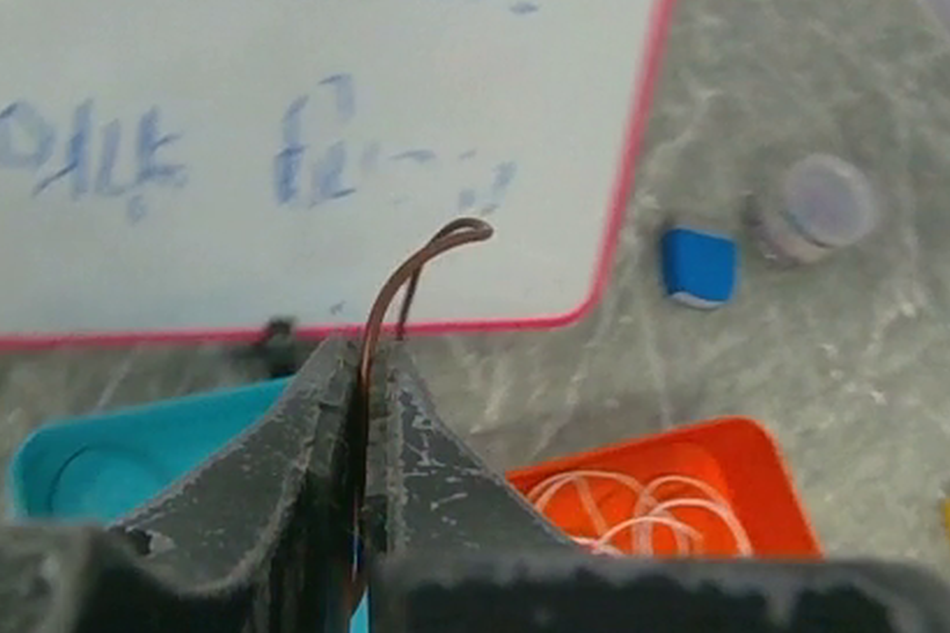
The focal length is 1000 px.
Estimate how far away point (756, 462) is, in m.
0.532
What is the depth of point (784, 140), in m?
0.695
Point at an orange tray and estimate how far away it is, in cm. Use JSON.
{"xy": [717, 450], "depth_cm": 55.0}
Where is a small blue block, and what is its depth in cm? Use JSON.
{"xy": [696, 253], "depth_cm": 60.3}
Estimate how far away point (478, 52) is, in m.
0.453
